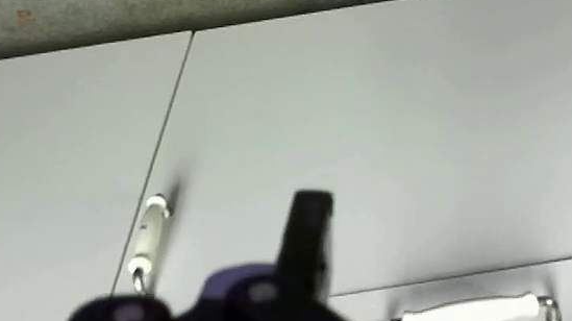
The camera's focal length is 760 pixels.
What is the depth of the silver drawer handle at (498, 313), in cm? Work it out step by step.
True span ~ 12.6 cm
Endpoints: (397, 318), (560, 310)
Span in the image = sqrt((560 - 397)**2 + (318 - 310)**2) = 163 px
Depth = focal length * true span / span in the image = 760 * 12.6 / 163 = 58.7 cm
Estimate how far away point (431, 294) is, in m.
0.631
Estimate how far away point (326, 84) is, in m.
1.012
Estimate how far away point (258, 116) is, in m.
0.955
